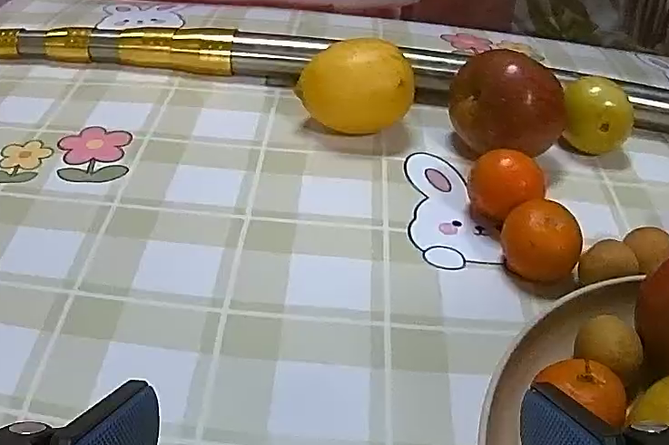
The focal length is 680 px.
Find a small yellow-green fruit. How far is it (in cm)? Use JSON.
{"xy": [596, 114], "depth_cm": 36.9}
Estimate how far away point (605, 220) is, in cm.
34.1
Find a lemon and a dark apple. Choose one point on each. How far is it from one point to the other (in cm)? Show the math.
Lemon: pixel (358, 85), depth ≈ 35.1 cm
Dark apple: pixel (506, 103), depth ≈ 34.1 cm
Gap across the image ≈ 7.8 cm
Depth gap = 35.1 - 34.1 = 1.0 cm
Straight-line distance = √(gap across the image² + depth gap²) = √(7.8² + 1.0²) = 7.9 cm
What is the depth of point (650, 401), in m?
0.197
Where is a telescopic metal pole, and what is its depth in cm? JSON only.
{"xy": [168, 44], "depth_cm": 42.1}
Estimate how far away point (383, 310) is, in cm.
27.8
